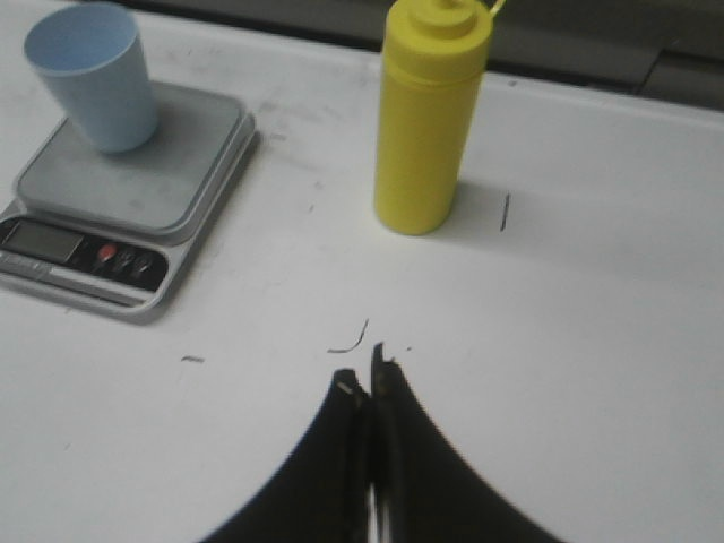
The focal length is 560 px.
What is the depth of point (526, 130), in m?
0.510
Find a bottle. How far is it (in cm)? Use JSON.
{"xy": [429, 113], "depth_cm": 33.2}
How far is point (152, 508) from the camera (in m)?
0.327
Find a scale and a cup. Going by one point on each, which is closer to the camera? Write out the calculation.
Scale: pixel (126, 204), depth ≈ 40.8 cm
Cup: pixel (96, 74), depth ≈ 36.3 cm
Compare the depths: 36.3 < 40.8
Answer: cup
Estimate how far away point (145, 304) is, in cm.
37.9
